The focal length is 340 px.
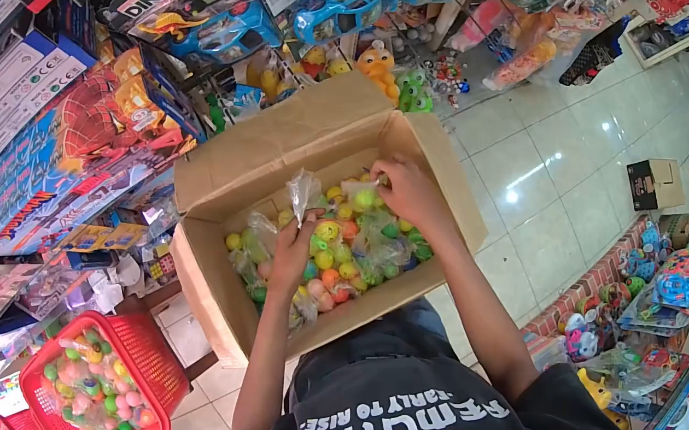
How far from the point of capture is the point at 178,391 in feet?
1.986

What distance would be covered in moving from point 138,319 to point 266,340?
0.387 m

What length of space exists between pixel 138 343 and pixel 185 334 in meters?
0.931

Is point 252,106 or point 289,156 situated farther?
point 252,106

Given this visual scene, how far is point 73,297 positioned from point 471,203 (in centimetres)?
161.5

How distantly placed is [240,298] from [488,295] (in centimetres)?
43.8

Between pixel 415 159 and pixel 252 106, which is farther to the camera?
pixel 252 106

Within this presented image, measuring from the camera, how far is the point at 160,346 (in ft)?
2.070

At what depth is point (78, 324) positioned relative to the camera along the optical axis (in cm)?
47.0

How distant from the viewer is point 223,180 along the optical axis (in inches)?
20.12

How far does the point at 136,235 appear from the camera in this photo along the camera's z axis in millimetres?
787

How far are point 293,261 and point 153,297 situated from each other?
526 millimetres

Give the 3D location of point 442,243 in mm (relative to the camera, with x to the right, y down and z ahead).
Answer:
(131, 36, 435)

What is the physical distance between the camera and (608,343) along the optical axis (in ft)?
4.573

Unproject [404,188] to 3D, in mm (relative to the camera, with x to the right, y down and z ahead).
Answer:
(85, -39, 474)

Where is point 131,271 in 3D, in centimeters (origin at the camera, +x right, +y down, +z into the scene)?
(-89.2, 20.9, 119.3)

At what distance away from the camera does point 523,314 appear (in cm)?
143.9

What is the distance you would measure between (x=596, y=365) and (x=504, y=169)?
977mm

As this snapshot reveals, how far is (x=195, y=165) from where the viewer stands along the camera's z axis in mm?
528

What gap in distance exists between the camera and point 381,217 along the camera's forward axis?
0.673 metres
